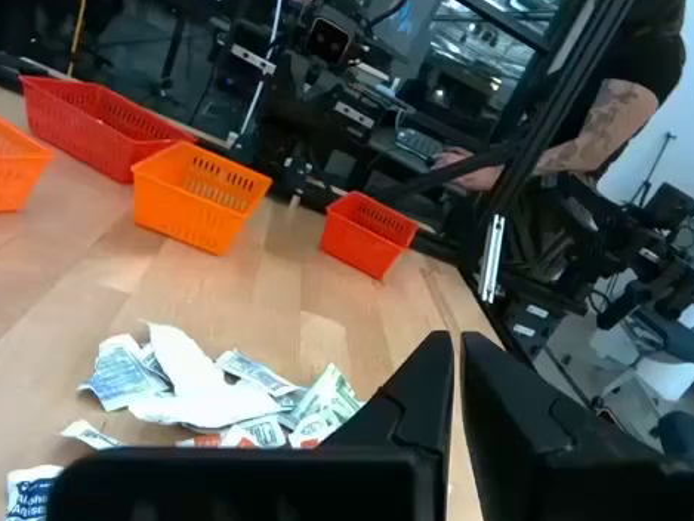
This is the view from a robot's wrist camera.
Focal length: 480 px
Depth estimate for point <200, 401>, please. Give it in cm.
31.1 centimetres
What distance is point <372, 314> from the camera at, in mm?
540 millimetres
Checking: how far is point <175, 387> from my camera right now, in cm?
31.5 centimetres
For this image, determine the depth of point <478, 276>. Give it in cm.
81.5 centimetres
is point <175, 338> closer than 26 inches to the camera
yes
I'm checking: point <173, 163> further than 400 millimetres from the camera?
yes
